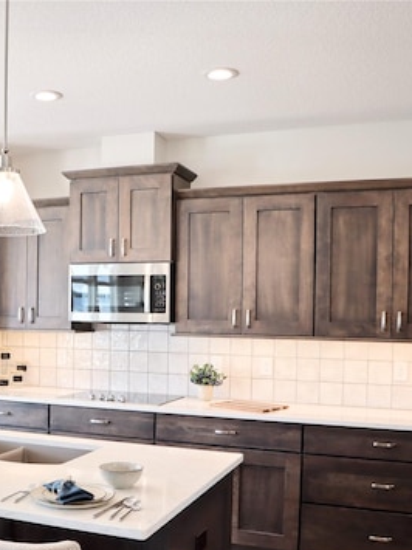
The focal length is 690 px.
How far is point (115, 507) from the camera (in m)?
1.993
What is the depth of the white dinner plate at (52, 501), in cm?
201.8
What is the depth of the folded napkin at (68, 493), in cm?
198.3
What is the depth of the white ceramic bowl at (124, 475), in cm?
215.4
